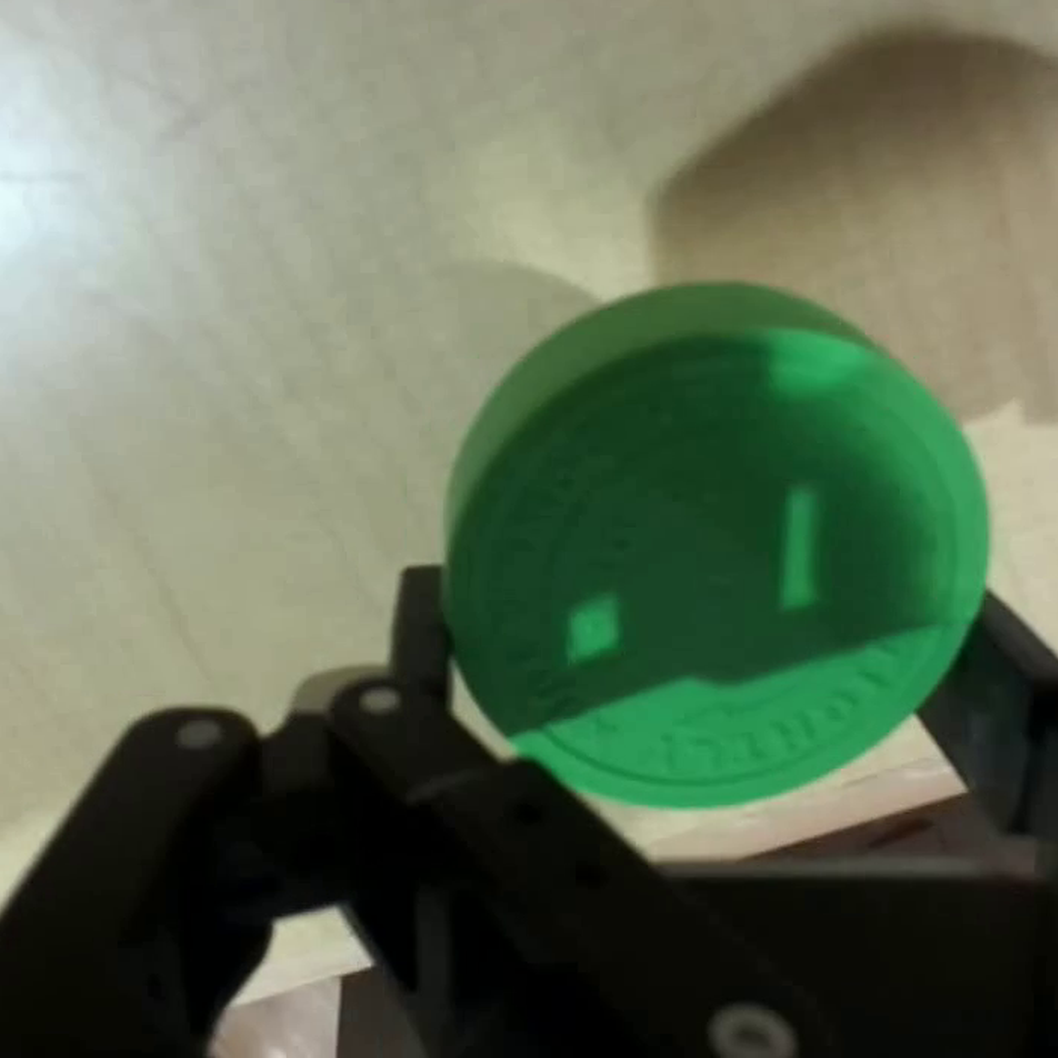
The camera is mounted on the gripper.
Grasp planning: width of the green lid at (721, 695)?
Approximately 67 millimetres
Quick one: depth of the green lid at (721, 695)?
Approximately 147 millimetres
